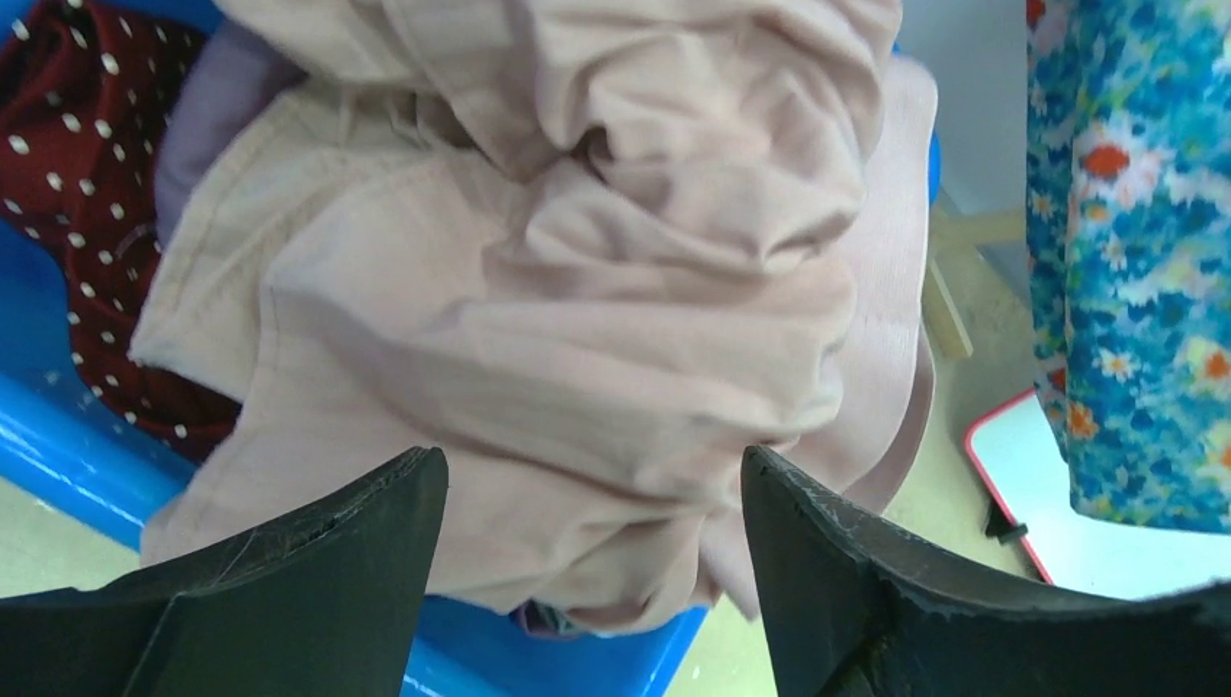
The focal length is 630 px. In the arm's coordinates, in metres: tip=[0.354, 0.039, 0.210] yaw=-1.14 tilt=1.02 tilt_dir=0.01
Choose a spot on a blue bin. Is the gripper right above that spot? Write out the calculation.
Blue bin: pixel (79, 458)
Spot straight below the gripper: (551, 453)
Gap right in the picture ≈ -0.103 m
Gap up in the picture ≈ -0.001 m
Picture right, in the arm's axes = (cos(yaw), sin(yaw)) = (cos(-1.14), sin(-1.14)) = (0.418, -0.909)
Picture up, in the arm's axes = (-sin(yaw), cos(yaw)) = (0.909, 0.418)
Move = gap right × picture right + gap up × picture up = -0.103 × (0.418, -0.909) + (-0.001) × (0.909, 0.418) = (-0.044, 0.093) m
Goal = tip + move = (0.354, 0.039) + (-0.044, 0.093) = (0.310, 0.132) m
Distance to move = √((-0.044)² + 0.093²) = 0.103 m
Lined up (within 0.02 m)? 0.103 ≥ 0.02, so no
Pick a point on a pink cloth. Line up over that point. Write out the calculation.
Pink cloth: pixel (532, 260)
Spot straight below the gripper: (551, 453)
Gap right in the picture ≈ -0.006 m
Gap up in the picture ≈ 0.051 m
Picture right, in the arm's axes = (cos(yaw), sin(yaw)) = (cos(-1.14), sin(-1.14)) = (0.418, -0.909)
Picture up, in the arm's axes = (-sin(yaw), cos(yaw)) = (0.909, 0.418)
Move = gap right × picture right + gap up × picture up = -0.006 × (0.418, -0.909) + 0.051 × (0.909, 0.418) = (0.044, 0.027) m
Goal = tip + move = (0.354, 0.039) + (0.044, 0.027) = (0.398, 0.066) m
Distance to move = √(0.044² + 0.027²) = 0.052 m
Lined up before the move (within 0.02 m)? 0.052 ≥ 0.02, so no
